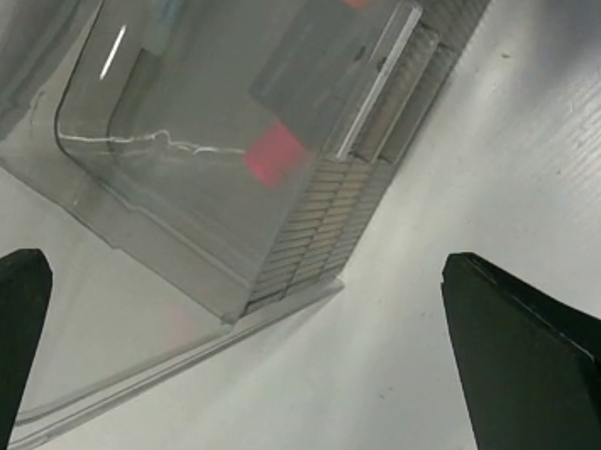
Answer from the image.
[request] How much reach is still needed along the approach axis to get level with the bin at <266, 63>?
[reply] Roughly 21.3 centimeters ahead of the tips.
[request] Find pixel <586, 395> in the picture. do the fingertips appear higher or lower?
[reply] In the picture, the fingertips appear higher than pixel <586, 395>.
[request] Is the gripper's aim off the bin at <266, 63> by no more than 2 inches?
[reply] Nope
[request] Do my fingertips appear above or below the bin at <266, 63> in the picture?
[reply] The fingertips appear below the bin at <266, 63> in the picture.
